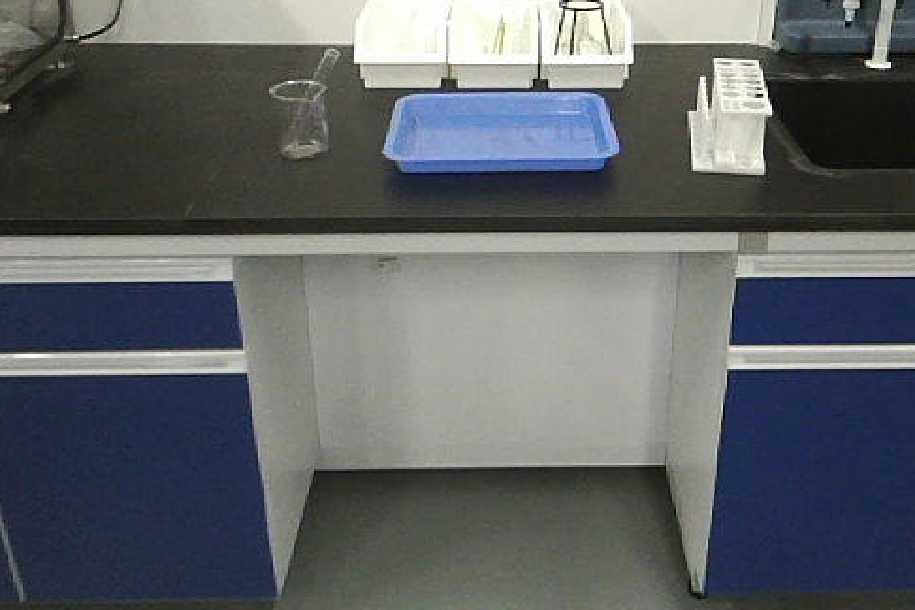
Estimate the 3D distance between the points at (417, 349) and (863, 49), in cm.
99.5
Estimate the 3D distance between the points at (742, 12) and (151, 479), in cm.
132.9
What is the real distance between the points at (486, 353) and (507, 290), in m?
0.14
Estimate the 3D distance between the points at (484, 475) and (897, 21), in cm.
119.7
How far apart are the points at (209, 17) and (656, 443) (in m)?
1.22
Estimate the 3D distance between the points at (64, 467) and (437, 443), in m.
0.67
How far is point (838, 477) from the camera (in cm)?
140.6
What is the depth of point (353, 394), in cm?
174.2
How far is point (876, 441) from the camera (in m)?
1.38
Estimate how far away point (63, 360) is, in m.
1.31
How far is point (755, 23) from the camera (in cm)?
181.3
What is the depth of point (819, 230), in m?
1.22
